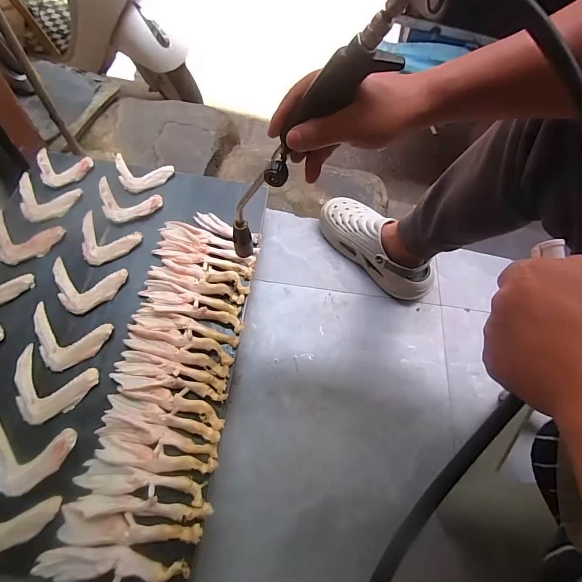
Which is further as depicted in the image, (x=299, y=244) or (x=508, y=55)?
(x=299, y=244)

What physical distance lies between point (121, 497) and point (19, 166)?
66.3 centimetres

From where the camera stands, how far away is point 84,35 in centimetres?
130.5

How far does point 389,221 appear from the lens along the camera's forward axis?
2.301 ft

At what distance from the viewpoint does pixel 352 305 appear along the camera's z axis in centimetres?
71.6

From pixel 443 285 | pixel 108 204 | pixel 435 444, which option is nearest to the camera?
pixel 435 444

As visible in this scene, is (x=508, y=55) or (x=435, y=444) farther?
(x=435, y=444)

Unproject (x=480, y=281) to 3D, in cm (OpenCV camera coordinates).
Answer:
(40.6, -2.0, 77.0)

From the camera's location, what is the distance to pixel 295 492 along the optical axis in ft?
1.786

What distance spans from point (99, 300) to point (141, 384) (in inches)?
6.57

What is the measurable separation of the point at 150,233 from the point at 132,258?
6.6 centimetres

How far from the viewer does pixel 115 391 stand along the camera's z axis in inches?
20.58

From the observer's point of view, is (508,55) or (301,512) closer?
(508,55)

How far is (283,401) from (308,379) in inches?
2.38

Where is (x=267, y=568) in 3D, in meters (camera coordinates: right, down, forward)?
(-0.034, 0.396, 0.498)

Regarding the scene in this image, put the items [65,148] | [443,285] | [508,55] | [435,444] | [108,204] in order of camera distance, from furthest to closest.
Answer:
[65,148] → [443,285] → [108,204] → [435,444] → [508,55]

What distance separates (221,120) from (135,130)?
24.6 cm

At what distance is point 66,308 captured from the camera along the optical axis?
575 millimetres

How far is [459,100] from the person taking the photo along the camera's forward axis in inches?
11.47

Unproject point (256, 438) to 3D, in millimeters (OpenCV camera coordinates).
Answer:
(-57, 245, 579)

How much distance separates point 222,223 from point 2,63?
2.351 feet

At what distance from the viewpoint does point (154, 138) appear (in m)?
0.964

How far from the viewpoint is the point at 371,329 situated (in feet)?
2.306
